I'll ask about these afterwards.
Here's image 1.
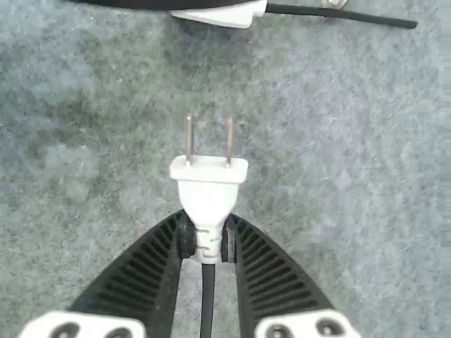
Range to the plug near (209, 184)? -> ~4.3 in.
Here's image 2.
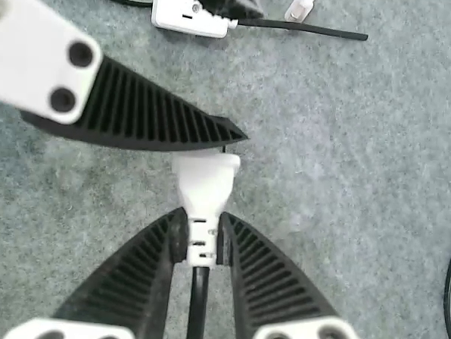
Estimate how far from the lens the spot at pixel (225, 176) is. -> ~5.1 in.
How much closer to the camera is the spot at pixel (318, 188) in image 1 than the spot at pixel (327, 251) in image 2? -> 1.6 in.
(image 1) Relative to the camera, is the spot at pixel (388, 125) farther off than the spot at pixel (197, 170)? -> Yes.
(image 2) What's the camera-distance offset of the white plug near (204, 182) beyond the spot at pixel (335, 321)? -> ~2.1 in.
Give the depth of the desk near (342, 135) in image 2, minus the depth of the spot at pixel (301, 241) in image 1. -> 2.3 in.
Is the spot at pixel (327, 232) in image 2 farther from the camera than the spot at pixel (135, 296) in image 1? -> Yes.
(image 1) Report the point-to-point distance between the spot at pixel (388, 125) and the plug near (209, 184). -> ~7.5 in.
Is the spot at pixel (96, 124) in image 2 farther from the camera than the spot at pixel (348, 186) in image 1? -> No.
